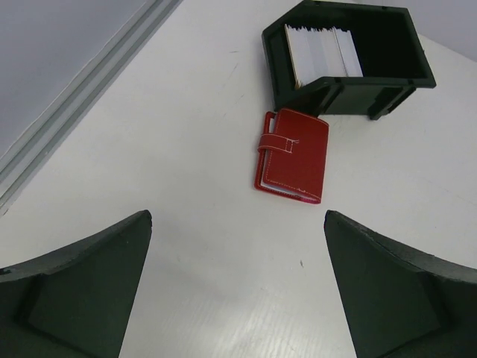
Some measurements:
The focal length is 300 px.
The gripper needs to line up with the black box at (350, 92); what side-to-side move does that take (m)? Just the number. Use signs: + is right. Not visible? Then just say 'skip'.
0.127
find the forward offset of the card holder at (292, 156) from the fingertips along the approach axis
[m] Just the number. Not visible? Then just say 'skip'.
0.154
